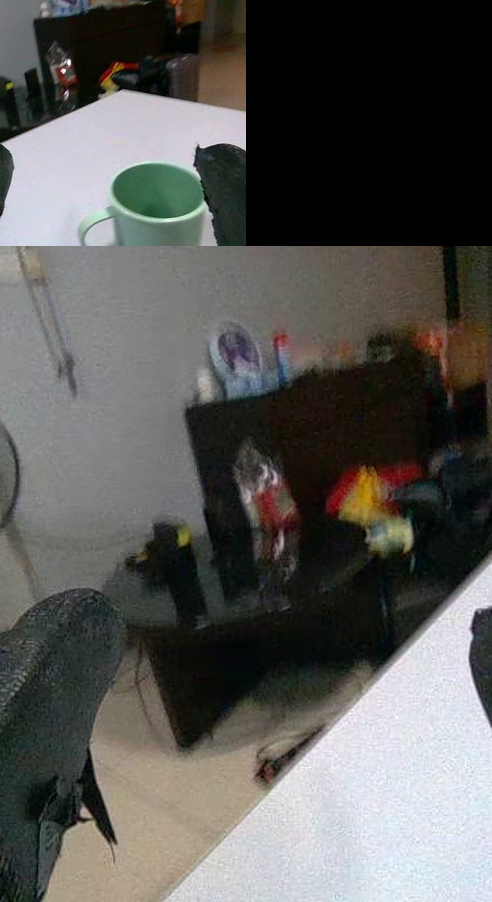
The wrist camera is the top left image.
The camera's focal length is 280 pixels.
* **distance camera to the green mug at (157, 222):** 0.22 m.
* **Distance (the green mug at (157, 222), the surface at (244, 217)):** 0.15 m.
* **Distance (the surface at (240, 196), the surface at (128, 243)):** 0.18 m.
* **the surface at (128, 243) depth value:** 0.24 m.
* **the surface at (4, 176) camera range:** 0.09 m.
* **Distance (the surface at (221, 155), the surface at (4, 176)):** 0.07 m.
* **the surface at (243, 231) vs the surface at (194, 205) nearer:** The surface at (243, 231).
